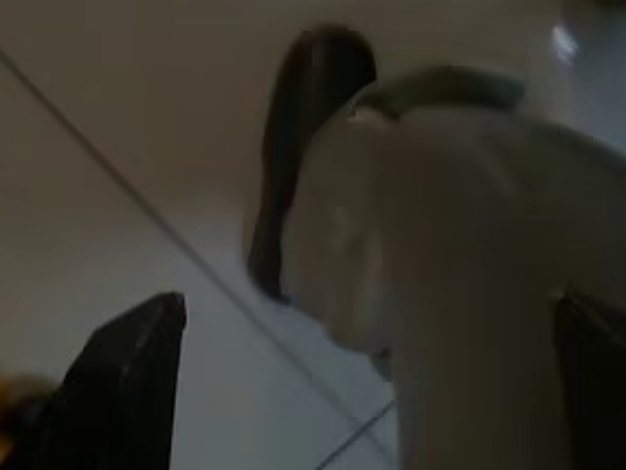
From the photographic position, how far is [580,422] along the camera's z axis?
102 mm

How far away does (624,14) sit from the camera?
609mm

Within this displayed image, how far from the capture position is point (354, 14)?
0.576m

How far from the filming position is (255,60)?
57.4 centimetres

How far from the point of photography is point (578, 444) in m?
0.102

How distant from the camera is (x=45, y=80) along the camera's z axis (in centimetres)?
55.7

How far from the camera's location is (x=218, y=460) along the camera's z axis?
2.068ft

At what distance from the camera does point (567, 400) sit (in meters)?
0.106

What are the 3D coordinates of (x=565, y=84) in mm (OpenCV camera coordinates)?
(177, -105, 616)

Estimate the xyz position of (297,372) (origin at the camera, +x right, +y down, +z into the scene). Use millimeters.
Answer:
(-11, 98, 630)

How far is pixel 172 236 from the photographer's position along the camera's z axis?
0.593m
